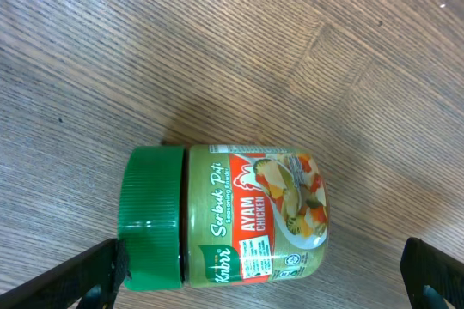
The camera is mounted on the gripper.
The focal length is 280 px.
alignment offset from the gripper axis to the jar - 1.5 cm to the left, 0.1 cm up.
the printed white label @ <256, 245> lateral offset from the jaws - 0.2 cm to the left.
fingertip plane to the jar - 2.0 cm.
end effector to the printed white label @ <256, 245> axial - 1.6 cm.
